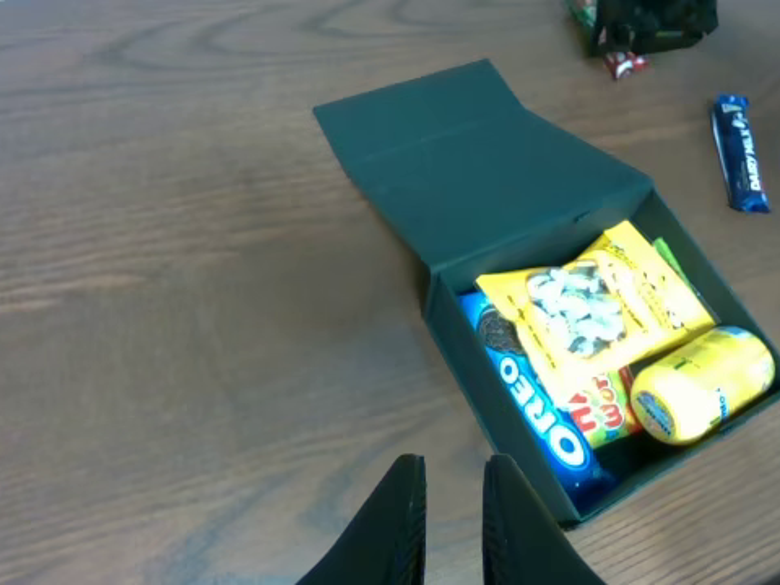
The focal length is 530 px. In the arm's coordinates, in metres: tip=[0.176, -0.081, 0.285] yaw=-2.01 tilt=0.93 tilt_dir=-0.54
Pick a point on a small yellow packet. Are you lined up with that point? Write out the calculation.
Small yellow packet: pixel (606, 309)
Going straight down, the gripper lands at: (387, 534)
Error right in the picture ≈ 0.155 m
Error up in the picture ≈ 0.157 m
Picture right, in the arm's axes = (cos(yaw), sin(yaw)) = (cos(-2.01), sin(-2.01)) = (-0.425, -0.905)
Picture up, in the arm's axes = (-sin(yaw), cos(yaw)) = (0.905, -0.425)
Move = error right × picture right + error up × picture up = 0.155 × (-0.425, -0.905) + 0.157 × (0.905, -0.425) = (0.076, -0.207) m
New position = tip + move = (0.176, -0.081) + (0.076, -0.207) = (0.252, -0.288) m
Length of the move = √(0.076² + (-0.207)²) = 0.221 m
Lined up (within 0.02 m)? 0.221 ≥ 0.02, so no
